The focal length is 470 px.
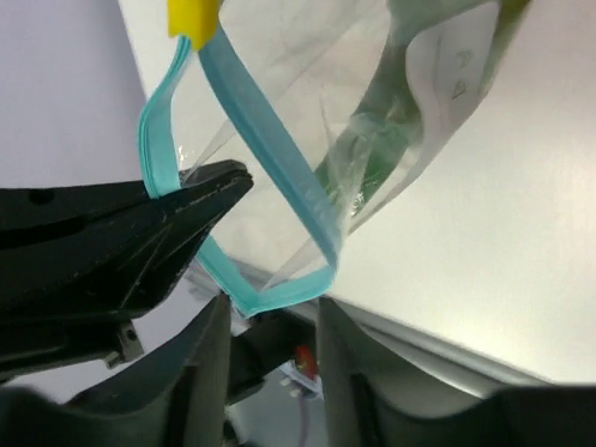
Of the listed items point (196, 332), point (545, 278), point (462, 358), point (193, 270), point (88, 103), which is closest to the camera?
point (196, 332)

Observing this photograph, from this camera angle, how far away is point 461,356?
40.4cm

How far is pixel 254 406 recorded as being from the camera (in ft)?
2.751

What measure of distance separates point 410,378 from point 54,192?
152mm

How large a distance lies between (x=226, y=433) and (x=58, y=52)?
2.631ft

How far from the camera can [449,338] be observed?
407 millimetres

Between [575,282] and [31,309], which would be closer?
[31,309]

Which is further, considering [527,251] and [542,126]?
[527,251]

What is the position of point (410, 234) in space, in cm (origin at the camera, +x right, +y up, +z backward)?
(9.4, -0.9, -39.9)

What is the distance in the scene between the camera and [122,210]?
7.17 inches

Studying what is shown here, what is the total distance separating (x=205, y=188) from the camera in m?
0.192

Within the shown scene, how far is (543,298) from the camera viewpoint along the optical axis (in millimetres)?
325

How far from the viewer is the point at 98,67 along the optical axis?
0.714 m

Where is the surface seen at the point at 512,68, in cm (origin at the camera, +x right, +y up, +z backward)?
(12.8, 9.2, -28.9)

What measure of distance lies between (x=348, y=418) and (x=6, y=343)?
12.8 centimetres

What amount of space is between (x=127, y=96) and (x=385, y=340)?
1.819ft

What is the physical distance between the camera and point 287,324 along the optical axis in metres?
0.602
